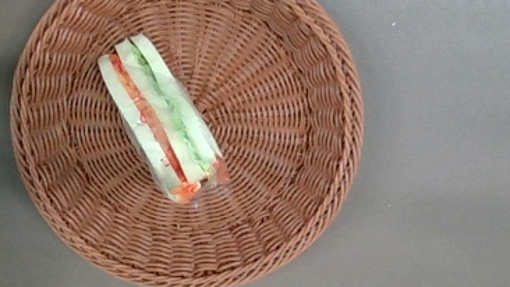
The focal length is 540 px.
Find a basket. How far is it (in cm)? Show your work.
Location: (315, 89)
Opposite edges: (10, 119), (362, 119)
Size in pixels = 362 - 10 = 352 px
Real size ≈ 29.2 cm
Distance = focal length * real size / size in pixels = 540 * 29.2 / 352 = 44.8 cm
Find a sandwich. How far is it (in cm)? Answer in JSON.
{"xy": [160, 119], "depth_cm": 40.6}
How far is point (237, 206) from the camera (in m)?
0.508
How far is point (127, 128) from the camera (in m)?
0.426
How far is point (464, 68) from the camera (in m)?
0.483
